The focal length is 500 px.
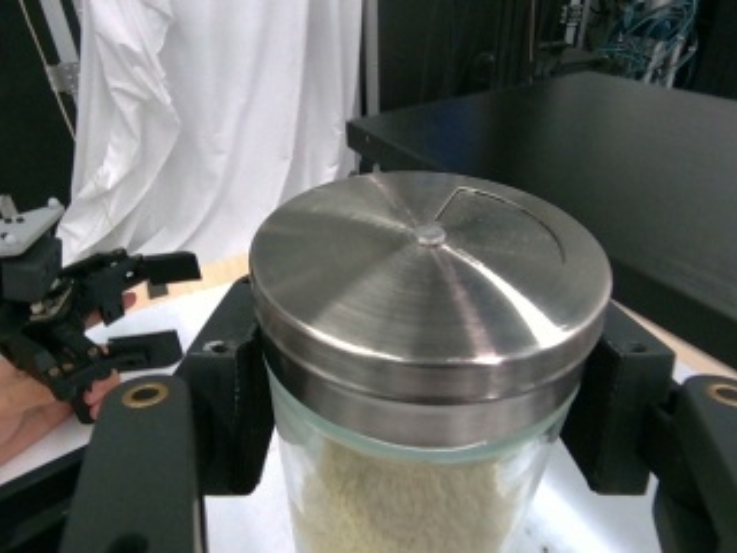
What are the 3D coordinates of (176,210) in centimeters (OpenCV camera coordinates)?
(-66.3, -22.7, 170.9)

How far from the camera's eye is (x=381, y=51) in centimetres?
180.5

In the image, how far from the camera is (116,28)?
4.388 feet

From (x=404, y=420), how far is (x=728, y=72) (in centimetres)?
246.5

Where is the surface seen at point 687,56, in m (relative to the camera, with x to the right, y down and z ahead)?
(1.262, -0.872, 1.987)

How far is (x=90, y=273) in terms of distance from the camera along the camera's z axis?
1.194 feet

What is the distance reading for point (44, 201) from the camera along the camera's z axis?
5.093 ft

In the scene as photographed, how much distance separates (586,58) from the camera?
1830mm

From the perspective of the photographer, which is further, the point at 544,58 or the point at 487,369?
the point at 544,58

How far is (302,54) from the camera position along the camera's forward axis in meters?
1.579

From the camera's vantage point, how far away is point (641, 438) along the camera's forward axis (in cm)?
7.6

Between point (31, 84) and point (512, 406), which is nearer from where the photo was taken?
point (512, 406)

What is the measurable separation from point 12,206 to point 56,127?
286mm

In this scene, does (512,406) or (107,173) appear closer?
(512,406)

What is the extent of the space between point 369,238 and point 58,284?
13.46 inches

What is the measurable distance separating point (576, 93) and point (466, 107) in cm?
7.8

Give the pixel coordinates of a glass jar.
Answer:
[413, 404]

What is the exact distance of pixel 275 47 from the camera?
157.9 centimetres
